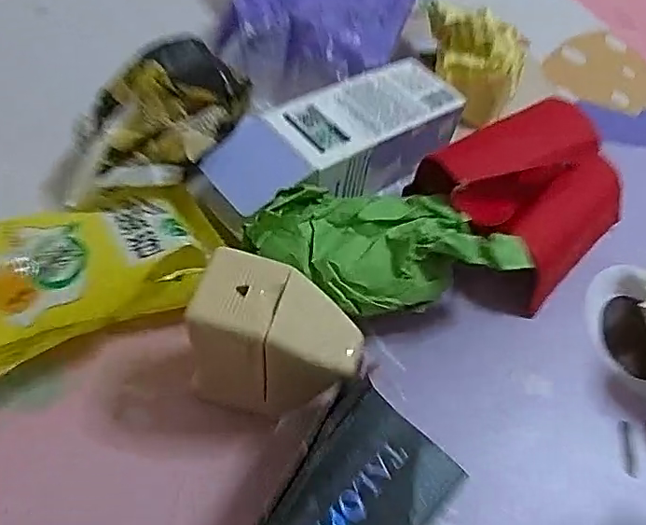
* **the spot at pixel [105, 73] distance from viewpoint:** 27cm
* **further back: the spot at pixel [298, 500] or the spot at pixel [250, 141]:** the spot at pixel [250, 141]
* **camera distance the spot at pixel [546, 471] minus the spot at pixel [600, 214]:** -5cm
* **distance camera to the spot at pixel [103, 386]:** 18cm
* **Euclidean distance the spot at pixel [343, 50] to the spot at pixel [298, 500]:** 20cm
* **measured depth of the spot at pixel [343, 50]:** 26cm
